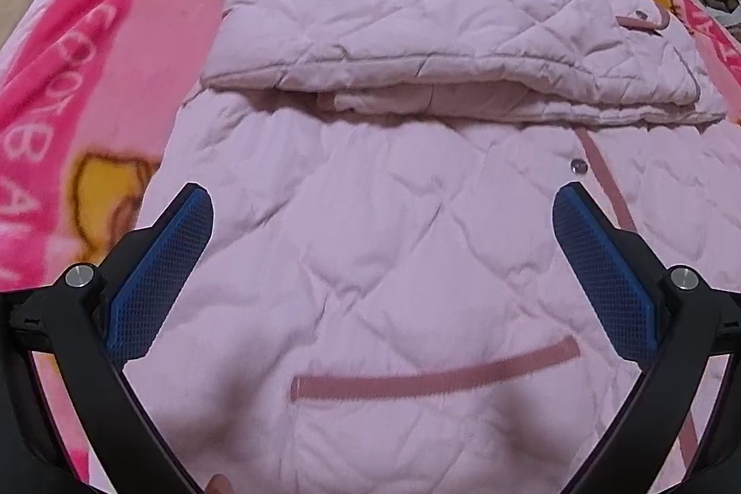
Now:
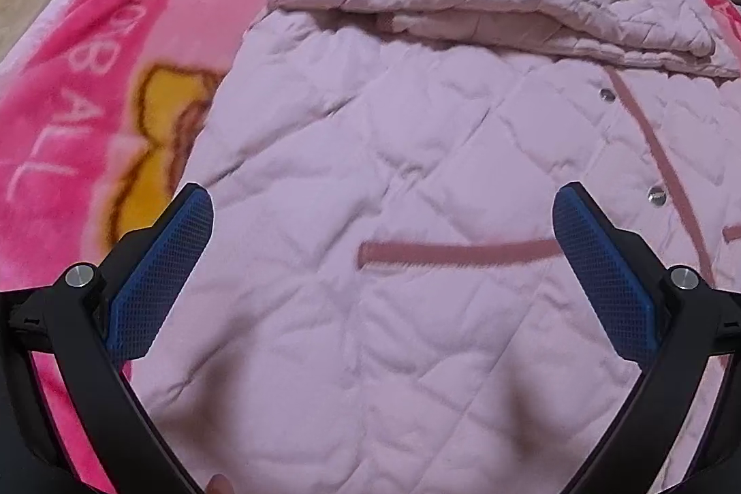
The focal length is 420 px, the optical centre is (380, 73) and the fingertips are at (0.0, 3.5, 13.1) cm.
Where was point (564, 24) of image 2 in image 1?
[532, 89]
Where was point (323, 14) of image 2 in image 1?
[258, 94]
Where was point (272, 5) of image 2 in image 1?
[204, 82]
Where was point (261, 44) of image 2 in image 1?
[190, 136]
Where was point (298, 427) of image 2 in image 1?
out of view
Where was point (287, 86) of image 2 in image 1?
[215, 192]
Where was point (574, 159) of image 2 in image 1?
[535, 261]
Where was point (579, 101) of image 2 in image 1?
[545, 183]
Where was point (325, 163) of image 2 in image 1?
[254, 288]
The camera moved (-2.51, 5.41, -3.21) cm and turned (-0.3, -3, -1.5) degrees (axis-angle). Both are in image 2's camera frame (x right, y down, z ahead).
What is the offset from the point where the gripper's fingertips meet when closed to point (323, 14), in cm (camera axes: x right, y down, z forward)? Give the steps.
In image 1: (258, 94)
Lens distortion: small
Corrected for the turn = (258, 94) rotated by (0.3, 3, 1.5) degrees = (281, 89)
Disparity in y = 89 - 14 = 75 px
Pixels from centre = 89 - 73 = 16 px
Depth = (focal length * move down - pixels from centre * move ahead) / disparity = (420 * 5.41 - 16 * (-3.21)) / 75 = (2272.2 - (-51.36)) / 75 = 2323.56 / 75 = 31.0 cm
Right of the camera = (x - centre x) * depth / focal length = (323 - 380) * 31.0 / 420 = -4.2 cm
Down from the camera = (y - centre y) * depth / focal length = (14 - 73) * 31.0 / 420 = -4.4 cm
Offset = (right, down, depth) - fingertips = (-4.2, -4.4, 31.0) - (0.0, 3.5, 13.1) = (-4.2, -7.9, 17.9) cm
Between the fingers? no
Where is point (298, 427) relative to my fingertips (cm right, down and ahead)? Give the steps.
In image 1: out of view, so can't triangulate
Estimated depth ≈ 11.1 cm
Right of the camera ≈ -3.0 cm
Down from the camera ≈ 13.0 cm
Offset = (right, down, depth) - fingertips = (-3.0, 13.0, 11.1) - (0.0, 3.5, 13.1) = (-3.0, 9.5, -2.0) cm
Between the fingers? no
